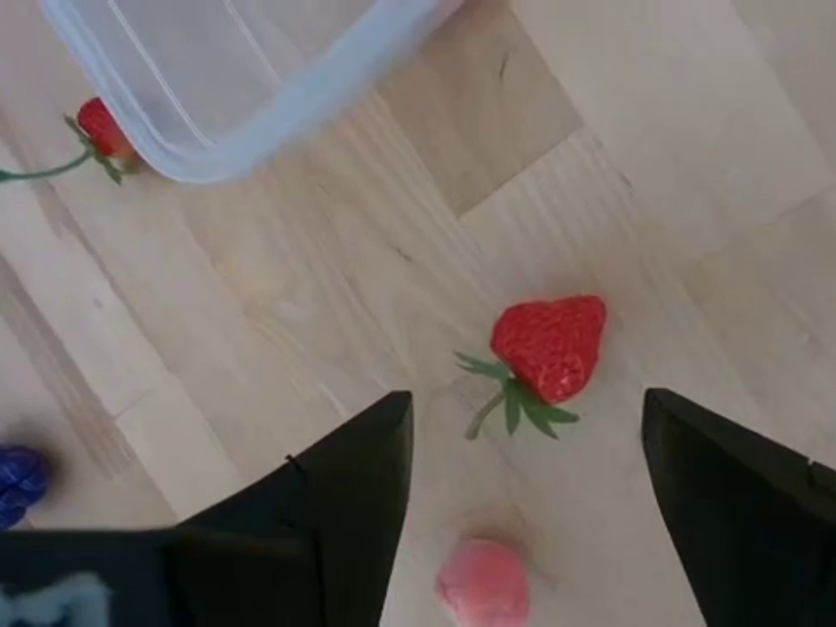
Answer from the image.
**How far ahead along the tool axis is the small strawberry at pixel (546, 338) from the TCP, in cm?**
5.0 cm

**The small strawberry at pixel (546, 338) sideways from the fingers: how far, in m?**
Right by 0.010 m

